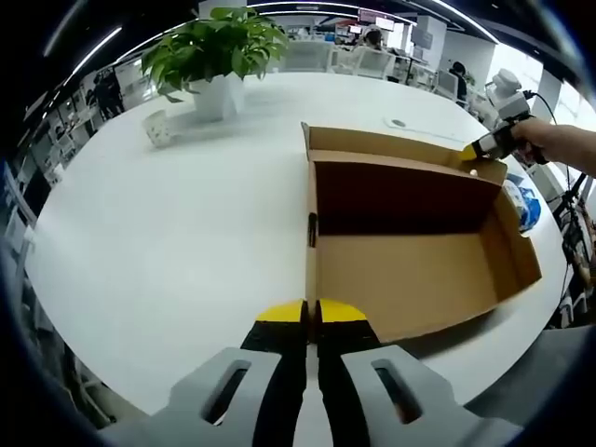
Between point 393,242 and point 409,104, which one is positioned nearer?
point 393,242

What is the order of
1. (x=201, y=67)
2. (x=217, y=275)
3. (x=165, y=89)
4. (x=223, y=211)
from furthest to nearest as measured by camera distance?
1. (x=165, y=89)
2. (x=201, y=67)
3. (x=223, y=211)
4. (x=217, y=275)

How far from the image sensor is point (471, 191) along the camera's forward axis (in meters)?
0.195

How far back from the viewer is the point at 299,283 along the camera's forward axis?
0.657ft

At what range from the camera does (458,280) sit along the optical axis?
0.580 feet

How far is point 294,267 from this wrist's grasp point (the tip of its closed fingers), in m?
0.088

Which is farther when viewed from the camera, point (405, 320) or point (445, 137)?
point (445, 137)

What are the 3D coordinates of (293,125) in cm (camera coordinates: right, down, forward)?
(-2.8, -20.2, 40.7)

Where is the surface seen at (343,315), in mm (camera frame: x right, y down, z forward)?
(18, 50, 89)

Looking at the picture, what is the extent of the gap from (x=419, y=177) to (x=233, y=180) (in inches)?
10.30

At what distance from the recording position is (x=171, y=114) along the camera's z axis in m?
0.524

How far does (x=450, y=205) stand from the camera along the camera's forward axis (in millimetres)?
211

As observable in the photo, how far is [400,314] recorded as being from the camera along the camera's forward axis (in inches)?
6.14

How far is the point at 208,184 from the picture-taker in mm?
289

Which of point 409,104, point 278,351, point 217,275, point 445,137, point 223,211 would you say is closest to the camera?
point 278,351

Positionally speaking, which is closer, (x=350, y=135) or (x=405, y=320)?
(x=405, y=320)

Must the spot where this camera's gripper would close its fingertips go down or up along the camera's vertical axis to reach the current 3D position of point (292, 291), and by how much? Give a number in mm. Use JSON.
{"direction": "down", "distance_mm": 28}

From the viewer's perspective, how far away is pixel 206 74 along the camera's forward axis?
30.5cm

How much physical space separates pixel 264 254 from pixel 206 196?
0.138 metres

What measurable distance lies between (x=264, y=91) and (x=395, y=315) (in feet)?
2.337

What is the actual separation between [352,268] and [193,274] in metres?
0.181

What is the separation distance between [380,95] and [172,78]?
2.219 ft

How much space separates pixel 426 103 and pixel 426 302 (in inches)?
32.66

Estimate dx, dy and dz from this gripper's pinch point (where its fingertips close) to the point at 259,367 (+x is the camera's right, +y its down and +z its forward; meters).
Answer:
(-0.014, 0.004, -0.070)

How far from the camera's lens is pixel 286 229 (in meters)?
0.241

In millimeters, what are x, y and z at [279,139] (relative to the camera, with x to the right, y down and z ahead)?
(-52, -151, 368)

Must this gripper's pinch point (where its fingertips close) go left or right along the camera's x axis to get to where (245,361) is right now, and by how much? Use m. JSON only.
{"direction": "left", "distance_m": 0.020}
